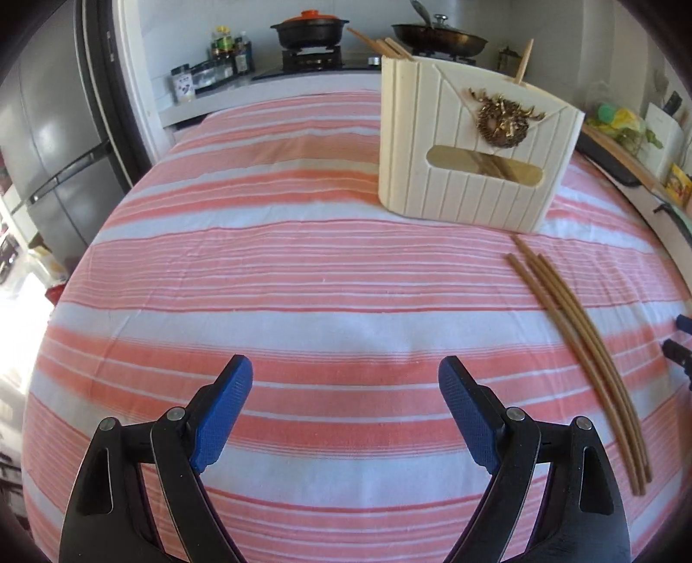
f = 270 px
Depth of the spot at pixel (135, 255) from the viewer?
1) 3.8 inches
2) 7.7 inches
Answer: 2)
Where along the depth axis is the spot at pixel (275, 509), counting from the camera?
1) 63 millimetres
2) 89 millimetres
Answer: 2)
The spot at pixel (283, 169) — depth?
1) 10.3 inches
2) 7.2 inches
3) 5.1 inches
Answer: 1)
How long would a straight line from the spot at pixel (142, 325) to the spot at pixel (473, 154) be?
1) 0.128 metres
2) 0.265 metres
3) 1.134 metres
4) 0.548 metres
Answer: 2)
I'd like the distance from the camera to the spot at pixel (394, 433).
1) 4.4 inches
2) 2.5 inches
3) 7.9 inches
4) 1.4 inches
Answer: 1)
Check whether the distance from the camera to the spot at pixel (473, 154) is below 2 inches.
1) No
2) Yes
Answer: 1)
